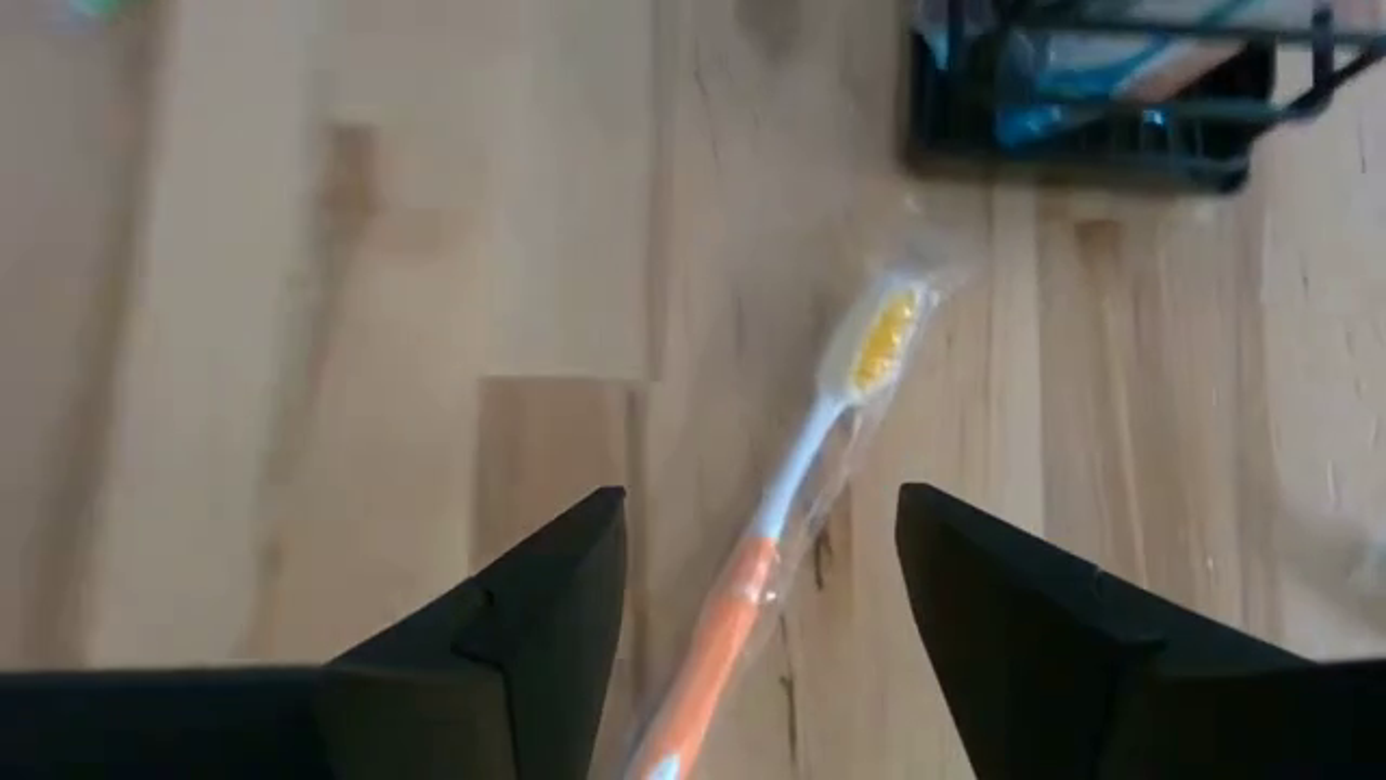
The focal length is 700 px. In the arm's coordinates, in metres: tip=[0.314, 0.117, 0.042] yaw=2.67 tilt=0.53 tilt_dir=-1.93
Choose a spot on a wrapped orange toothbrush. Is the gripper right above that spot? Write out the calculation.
Wrapped orange toothbrush: at (806, 469)
Spot straight below the gripper: (768, 508)
Offset right in the picture ≈ 0.008 m
Offset up in the picture ≈ 0.009 m
Picture right, in the arm's axes = (cos(yaw), sin(yaw)) = (cos(2.67), sin(2.67)) = (-0.891, 0.454)
Picture up, in the arm's axes = (-sin(yaw), cos(yaw)) = (-0.454, -0.891)
Move = offset right × picture right + offset up × picture up = 0.008 × (-0.891, 0.454) + 0.009 × (-0.454, -0.891) = (-0.011, -0.004) m
Target = tip + move = (0.314, 0.117) + (-0.011, -0.004) = (0.303, 0.113) m
Length of the move = √((-0.011)² + (-0.004)²) = 0.012 m
Lined up (within 0.02 m)? 0.012 < 0.02, so yes
